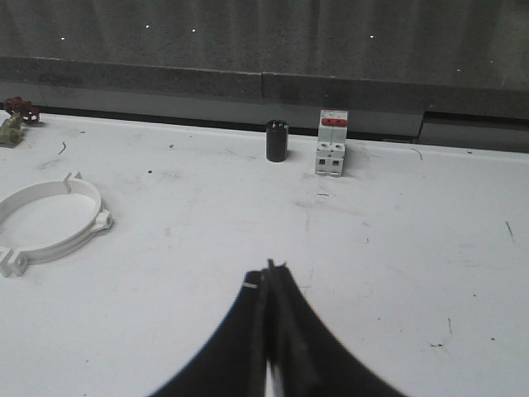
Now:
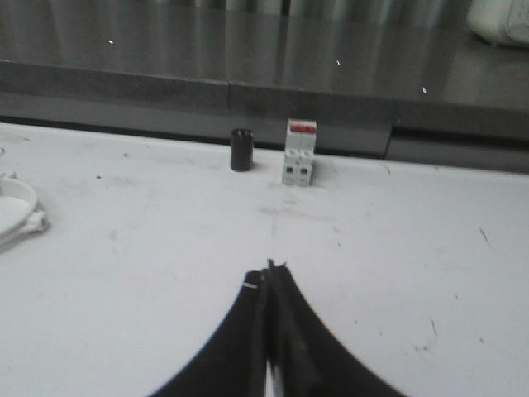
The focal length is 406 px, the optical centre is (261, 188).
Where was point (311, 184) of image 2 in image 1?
[343, 174]
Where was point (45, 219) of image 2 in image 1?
[109, 217]
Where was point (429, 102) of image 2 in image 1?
[462, 87]
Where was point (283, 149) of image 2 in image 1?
[316, 136]
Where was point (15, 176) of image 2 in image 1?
[79, 176]
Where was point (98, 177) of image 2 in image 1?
[149, 171]
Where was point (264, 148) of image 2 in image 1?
[298, 134]
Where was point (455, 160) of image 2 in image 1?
[489, 141]
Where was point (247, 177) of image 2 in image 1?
[282, 167]
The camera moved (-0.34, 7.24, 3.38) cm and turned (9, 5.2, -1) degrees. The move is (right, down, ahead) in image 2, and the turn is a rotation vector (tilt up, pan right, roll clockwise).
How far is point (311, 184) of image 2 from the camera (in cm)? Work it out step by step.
Match in image 1: (343, 174)
Lens distortion: small
Without the rotation = (343, 174) rotated by (-9, -5.2, 1) degrees = (305, 239)
Parallax in y = 239 - 184 = 55 px
Pixels from centre = 239 - 188 = 51 px
Depth = (focal length * move down - pixels from centre * move ahead) / parallax = (406 * 7.24 - 51 * 3.38) / 55 = (2939.44 - 172.38) / 55 = 2767.06 / 55 = 50.3 cm
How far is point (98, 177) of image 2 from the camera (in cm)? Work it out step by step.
Match in image 1: (149, 171)
Lens distortion: small
Without the rotation = (149, 171) rotated by (-9, -5.2, 1) degrees = (107, 233)
Parallax in y = 233 - 177 = 56 px
Pixels from centre = 233 - 188 = 45 px
Depth = (focal length * move down - pixels from centre * move ahead) / parallax = (406 * 7.24 - 45 * 3.38) / 56 = (2939.44 - 152.1) / 56 = 2787.34 / 56 = 49.8 cm
